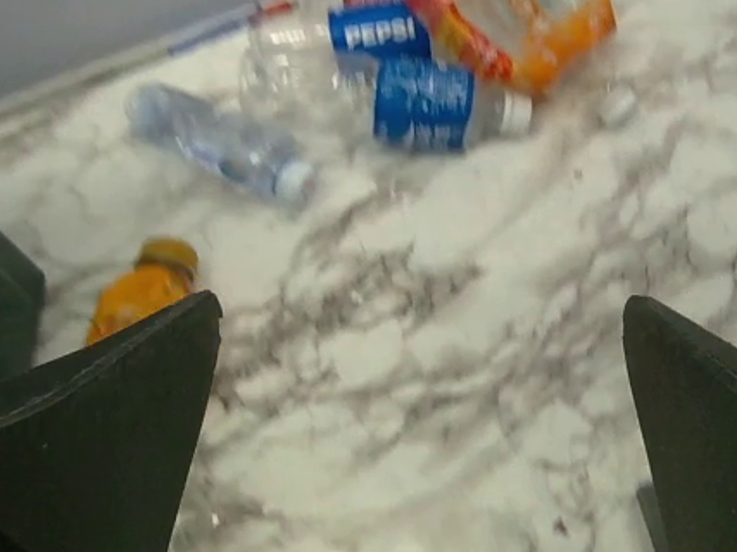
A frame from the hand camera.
If air were blown at the small orange bottle at [163, 276] from the outside inward toward the photo's middle, which way would the small orange bottle at [163, 276] be pushed, left or right? right
With pixel rows counted downward from the top edge, which has the smaller row number, the blue-labelled bottle at [251, 152] or the small orange bottle at [163, 276]? the blue-labelled bottle
If the gripper ignored the item closer to the image's top edge, which of the small orange bottle at [163, 276] or the blue-labelled bottle at [251, 152] would it pick? the small orange bottle
